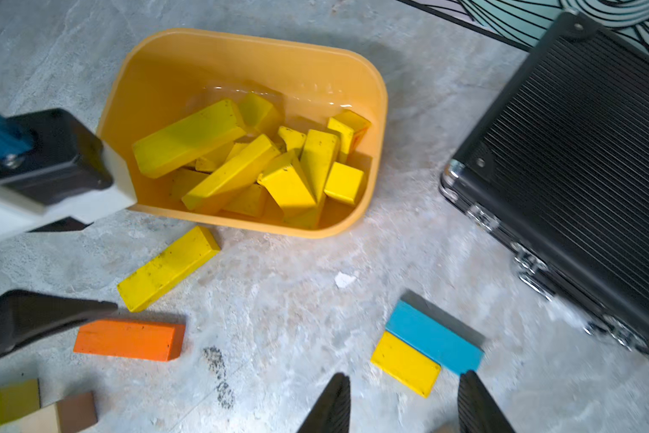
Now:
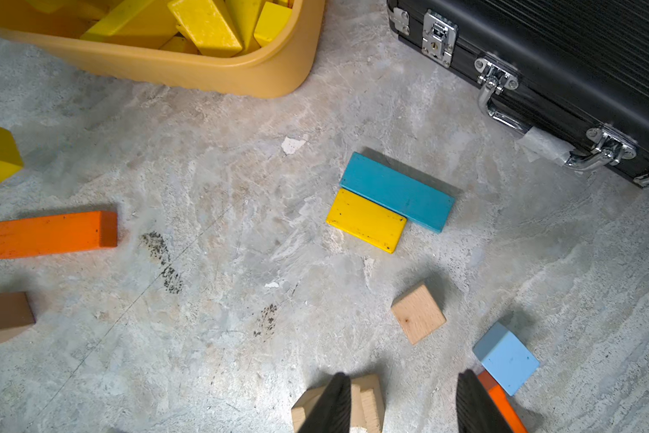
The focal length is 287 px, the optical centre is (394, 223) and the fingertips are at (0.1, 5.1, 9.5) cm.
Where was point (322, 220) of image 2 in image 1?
[364, 354]
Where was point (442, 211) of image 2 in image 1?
[472, 362]
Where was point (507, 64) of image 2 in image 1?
[539, 253]
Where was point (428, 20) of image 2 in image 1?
[476, 207]
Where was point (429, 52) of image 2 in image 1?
[471, 218]
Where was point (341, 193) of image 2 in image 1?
[385, 335]
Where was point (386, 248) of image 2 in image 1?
[421, 393]
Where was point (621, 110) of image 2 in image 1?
[634, 313]
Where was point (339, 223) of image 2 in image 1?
[381, 365]
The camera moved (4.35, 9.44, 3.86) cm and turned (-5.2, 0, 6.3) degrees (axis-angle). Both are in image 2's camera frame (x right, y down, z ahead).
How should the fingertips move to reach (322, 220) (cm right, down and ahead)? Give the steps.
In image 1: (364, 354)
Lens distortion: small, but non-square pixels can throw off triangulation
Depth: about 24.2 cm
Right of the camera = (x - centre x) * depth / focal length = (322 - 394) * 24.2 / 287 = -6.1 cm
Down from the camera = (y - centre y) * depth / focal length = (220 - 223) * 24.2 / 287 = -0.3 cm
Offset = (right, down, depth) - fingertips = (-6.1, -0.3, 24.2) - (0.1, 5.1, 9.5) = (-6.2, -5.4, 14.7) cm
Between the fingers? no
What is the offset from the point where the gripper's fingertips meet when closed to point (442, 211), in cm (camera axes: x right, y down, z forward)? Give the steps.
In image 1: (472, 362)
Lens distortion: small, but non-square pixels can throw off triangulation
Depth: about 23.0 cm
Right of the camera = (x - centre x) * depth / focal length = (442 - 394) * 23.0 / 287 = 3.8 cm
Down from the camera = (y - centre y) * depth / focal length = (211 - 223) * 23.0 / 287 = -1.0 cm
Offset = (right, down, depth) - fingertips = (3.8, -1.0, 23.0) - (0.1, 5.1, 9.5) = (3.7, -6.1, 13.5) cm
Between the fingers? no
